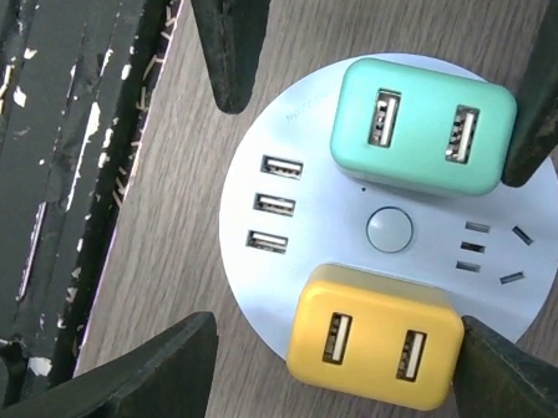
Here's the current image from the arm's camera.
The side-to-side move that centers the gripper on the teal plug at <425, 121> is 2.2 cm to the right.
The yellow plug at <378, 332> lies roughly 2.6 cm from the fingertips.
Looking down the gripper's axis, the fingertips are behind the teal plug at <425, 121> by 1.8 cm.
